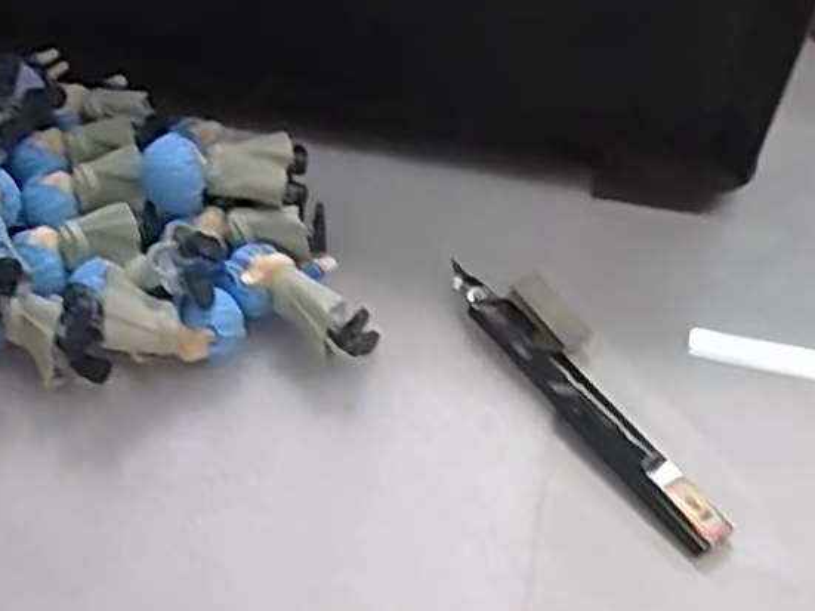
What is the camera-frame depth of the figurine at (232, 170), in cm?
36.5
